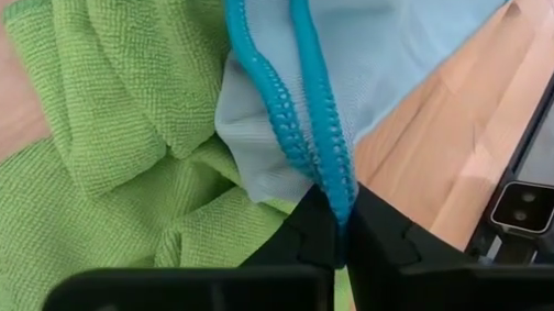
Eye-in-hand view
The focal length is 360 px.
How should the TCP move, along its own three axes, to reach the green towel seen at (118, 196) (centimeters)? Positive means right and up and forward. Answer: (-9.2, -2.3, 3.9)
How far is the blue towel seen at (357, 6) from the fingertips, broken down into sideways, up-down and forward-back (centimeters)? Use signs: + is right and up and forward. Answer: (1.1, 5.5, 5.9)
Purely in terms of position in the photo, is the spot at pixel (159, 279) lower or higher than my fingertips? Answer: lower
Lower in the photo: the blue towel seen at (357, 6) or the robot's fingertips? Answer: the robot's fingertips
